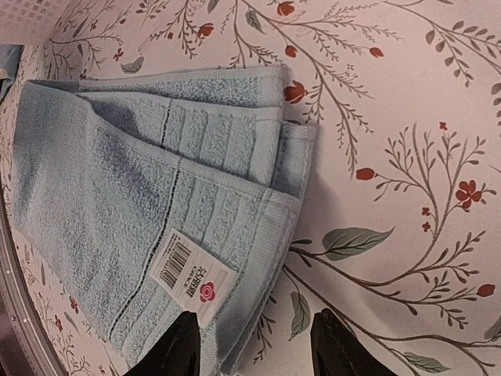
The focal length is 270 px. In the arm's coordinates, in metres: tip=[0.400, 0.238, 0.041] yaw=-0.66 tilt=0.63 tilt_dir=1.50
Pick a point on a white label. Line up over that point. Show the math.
White label: pixel (196, 280)
Going straight down, the gripper lands at: (280, 295)
Gap right in the picture ≈ -0.037 m
Gap up in the picture ≈ 0.009 m
Picture right, in the arm's axes = (cos(yaw), sin(yaw)) = (cos(-0.66), sin(-0.66)) = (0.790, -0.613)
Picture up, in the arm's axes = (-sin(yaw), cos(yaw)) = (0.613, 0.790)
Move = gap right × picture right + gap up × picture up = -0.037 × (0.790, -0.613) + 0.009 × (0.613, 0.790) = (-0.024, 0.030) m
Goal = tip + move = (0.400, 0.238) + (-0.024, 0.030) = (0.376, 0.268) m
Distance to move = √((-0.024)² + 0.030²) = 0.038 m
Already lined up (within 0.02 m)? 0.038 ≥ 0.02, so no
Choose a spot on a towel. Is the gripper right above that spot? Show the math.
Towel: pixel (124, 162)
Going straight down, the gripper lands at: (280, 295)
Gap right in the picture ≈ -0.096 m
Gap up in the picture ≈ 0.073 m
Picture right, in the arm's axes = (cos(yaw), sin(yaw)) = (cos(-0.66), sin(-0.66)) = (0.790, -0.613)
Picture up, in the arm's axes = (-sin(yaw), cos(yaw)) = (0.613, 0.790)
Move = gap right × picture right + gap up × picture up = -0.096 × (0.790, -0.613) + 0.073 × (0.613, 0.790) = (-0.031, 0.117) m
Goal = tip + move = (0.400, 0.238) + (-0.031, 0.117) = (0.369, 0.355) m
Distance to move = √((-0.031)² + 0.117²) = 0.121 m
Lined up (within 0.02 m)? 0.121 ≥ 0.02, so no
